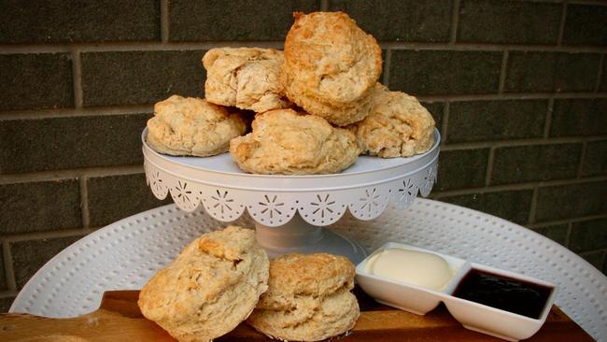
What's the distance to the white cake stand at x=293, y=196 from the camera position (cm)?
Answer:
61.5cm.
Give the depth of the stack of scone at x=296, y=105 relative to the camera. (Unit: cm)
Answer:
66.5cm.
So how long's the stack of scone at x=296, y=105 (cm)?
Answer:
18.7cm.
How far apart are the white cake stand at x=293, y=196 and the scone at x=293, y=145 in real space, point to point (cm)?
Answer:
3.5cm.
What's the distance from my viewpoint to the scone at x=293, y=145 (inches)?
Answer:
24.2in.
